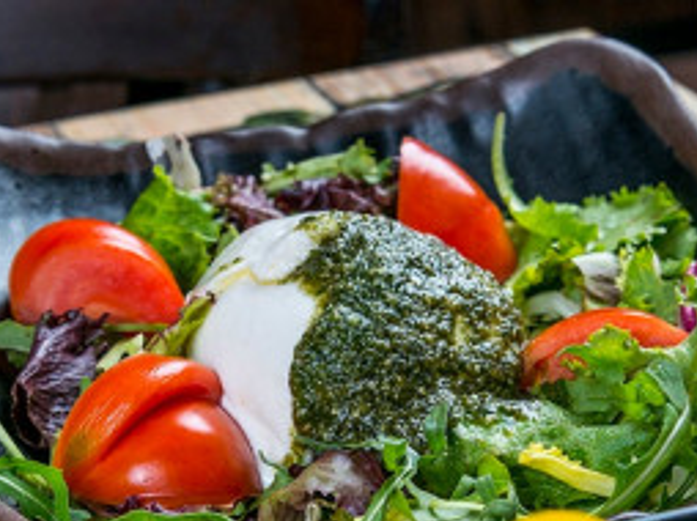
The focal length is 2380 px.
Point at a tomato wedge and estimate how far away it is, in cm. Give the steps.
Location: (155, 440)
Endpoints: (64, 426), (253, 456)
Span in pixels = √((253 - 64)² + (456 - 426)²) = 191 px
True span ≈ 4.8 cm
Distance from the camera = focal length · true span / span in pixels = 2380 · 4.8 / 191 = 59.8 cm
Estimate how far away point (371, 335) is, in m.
0.616
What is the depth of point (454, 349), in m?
0.621
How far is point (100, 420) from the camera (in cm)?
59.4
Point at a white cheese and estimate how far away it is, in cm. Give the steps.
Location: (259, 333)
Endpoints: (259, 226), (262, 481)
Span in pixels = √((262 - 259)² + (481 - 226)²) = 255 px
True span ≈ 6.7 cm
Distance from the camera = focal length · true span / span in pixels = 2380 · 6.7 / 255 = 62.5 cm
